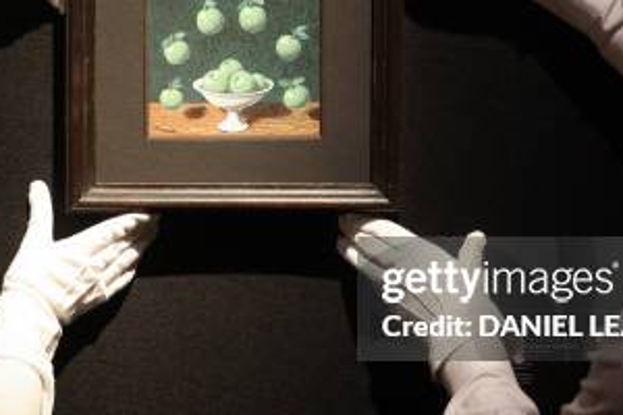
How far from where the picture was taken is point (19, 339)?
1511 millimetres

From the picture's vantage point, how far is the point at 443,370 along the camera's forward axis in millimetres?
1545

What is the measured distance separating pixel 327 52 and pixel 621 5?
371mm

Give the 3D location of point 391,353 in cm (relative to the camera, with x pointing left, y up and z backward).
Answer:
(-11, -19, -165)

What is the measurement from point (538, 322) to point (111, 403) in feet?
1.90

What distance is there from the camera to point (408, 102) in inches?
63.9

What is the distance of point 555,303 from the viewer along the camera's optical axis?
1.62 meters

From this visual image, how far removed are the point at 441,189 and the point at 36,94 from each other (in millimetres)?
552

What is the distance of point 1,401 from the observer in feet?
4.70

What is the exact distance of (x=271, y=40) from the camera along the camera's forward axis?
154 cm

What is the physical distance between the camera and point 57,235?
1612 mm

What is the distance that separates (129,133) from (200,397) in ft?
1.23

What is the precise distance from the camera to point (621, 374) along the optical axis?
1.12 meters

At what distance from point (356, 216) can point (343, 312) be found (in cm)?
14

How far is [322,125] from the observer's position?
156 cm

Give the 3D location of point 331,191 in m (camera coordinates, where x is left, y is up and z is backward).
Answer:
(-0.02, 0.02, -1.57)

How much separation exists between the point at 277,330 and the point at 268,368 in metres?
0.05

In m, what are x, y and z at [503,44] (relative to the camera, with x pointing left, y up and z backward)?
(-0.25, 0.22, -1.62)
